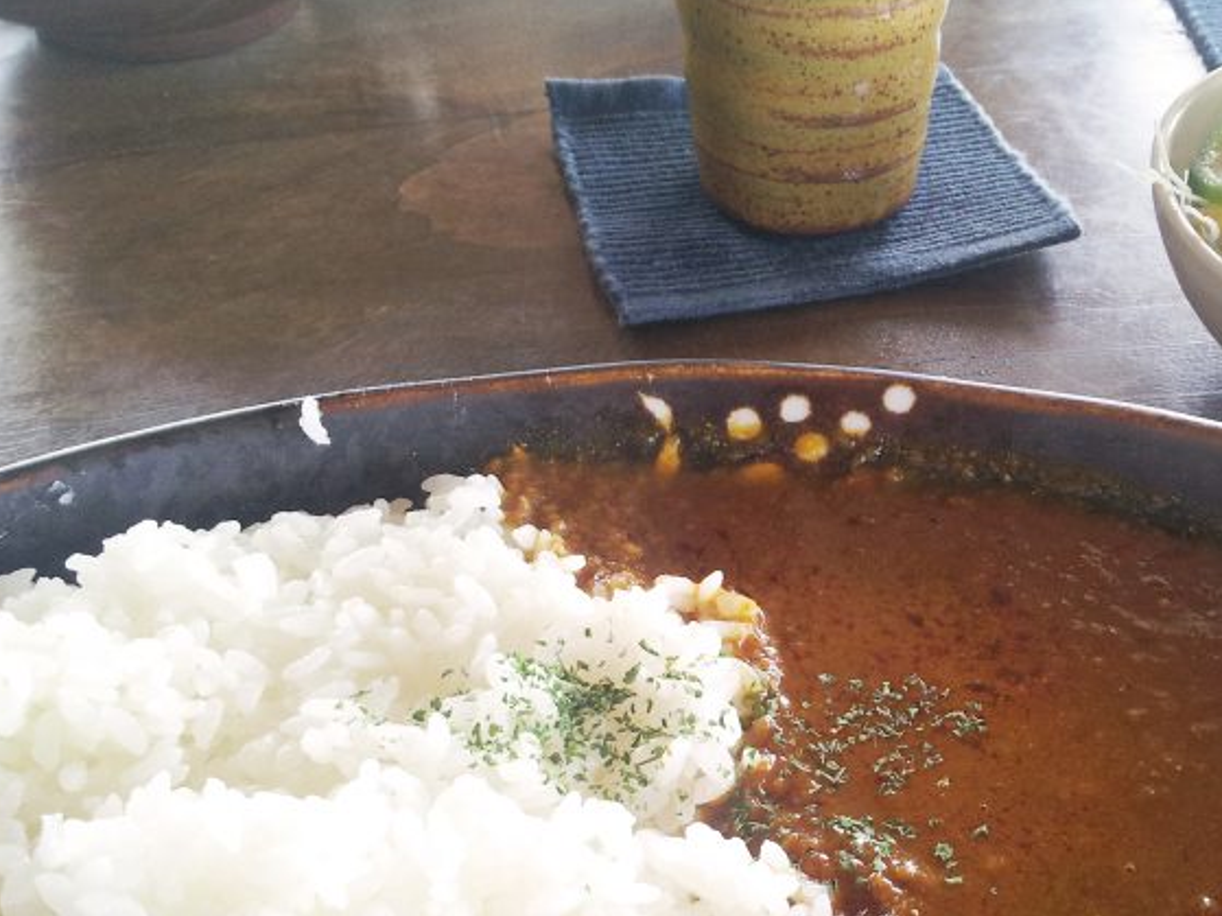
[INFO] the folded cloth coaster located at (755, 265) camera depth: 440 mm
